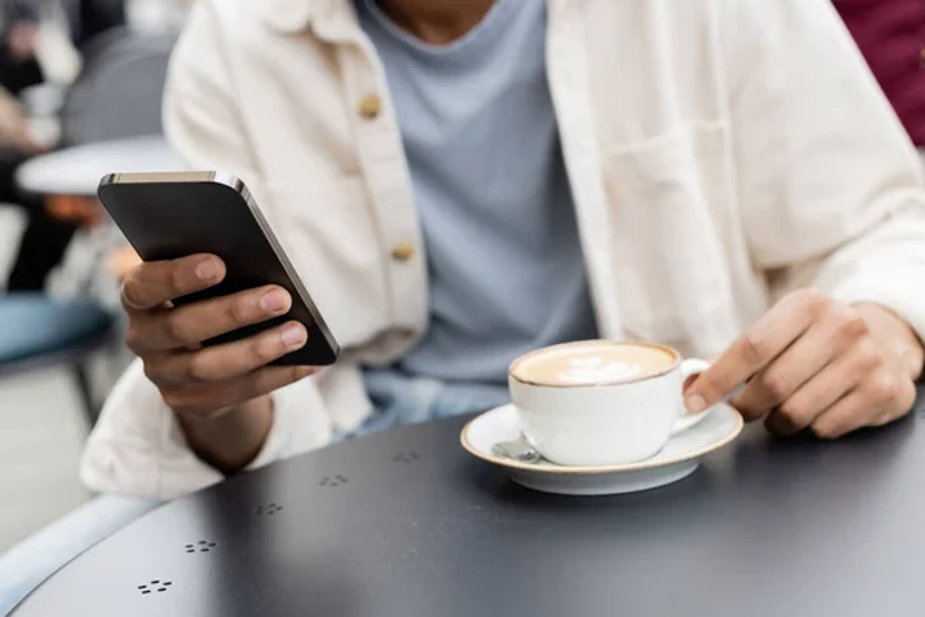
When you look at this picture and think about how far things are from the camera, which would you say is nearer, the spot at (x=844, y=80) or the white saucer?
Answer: The white saucer
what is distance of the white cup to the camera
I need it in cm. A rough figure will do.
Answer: ~97 cm
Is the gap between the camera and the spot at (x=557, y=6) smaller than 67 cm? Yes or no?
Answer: No
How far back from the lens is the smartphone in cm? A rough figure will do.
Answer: ~100 cm
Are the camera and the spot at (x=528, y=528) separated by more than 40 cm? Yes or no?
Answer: Yes
